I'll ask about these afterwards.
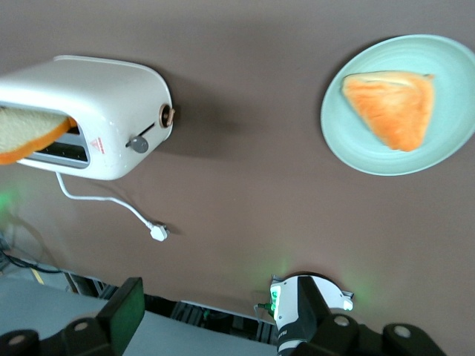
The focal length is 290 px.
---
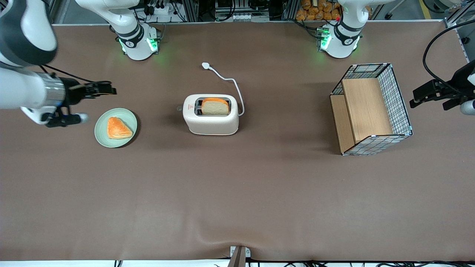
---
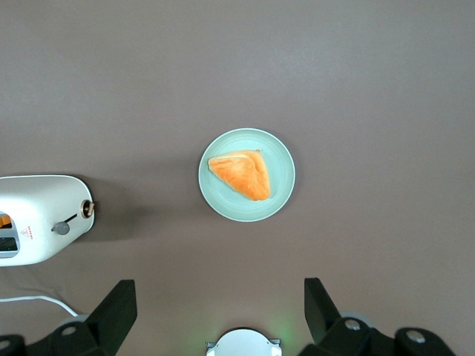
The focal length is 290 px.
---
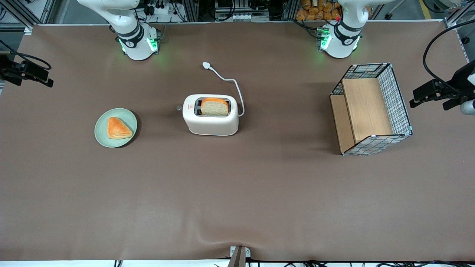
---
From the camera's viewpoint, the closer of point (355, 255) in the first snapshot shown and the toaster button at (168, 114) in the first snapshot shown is the toaster button at (168, 114) in the first snapshot shown.
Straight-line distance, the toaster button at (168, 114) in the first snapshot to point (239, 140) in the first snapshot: 12.5 cm.
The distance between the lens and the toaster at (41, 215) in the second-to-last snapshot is 47.6 cm.
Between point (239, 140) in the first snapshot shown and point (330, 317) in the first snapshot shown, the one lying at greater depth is point (239, 140) in the first snapshot shown.
